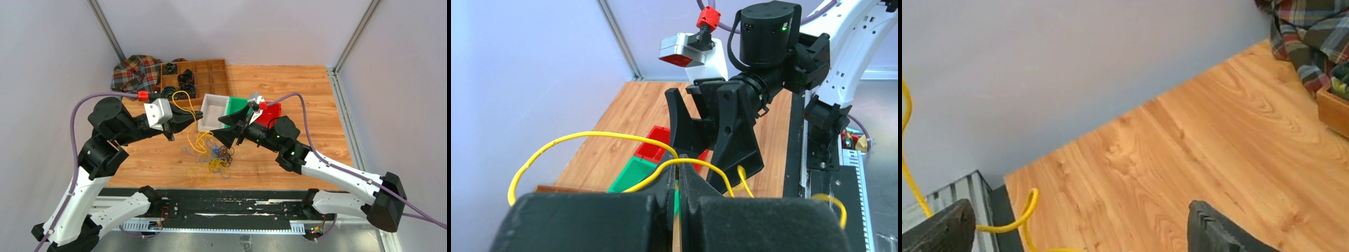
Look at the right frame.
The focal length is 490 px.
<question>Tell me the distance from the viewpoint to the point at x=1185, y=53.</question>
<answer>I'd say 80.4 centimetres.</answer>
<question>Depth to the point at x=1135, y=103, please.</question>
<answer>The camera is 81.7 centimetres from the point at x=1135, y=103.</answer>
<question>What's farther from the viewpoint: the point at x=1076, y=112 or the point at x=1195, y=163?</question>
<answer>That's the point at x=1076, y=112.</answer>
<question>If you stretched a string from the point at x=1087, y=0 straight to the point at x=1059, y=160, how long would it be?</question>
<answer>approx 23.7 centimetres</answer>
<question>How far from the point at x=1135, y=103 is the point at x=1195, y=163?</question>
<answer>It comes to 22.1 centimetres.</answer>
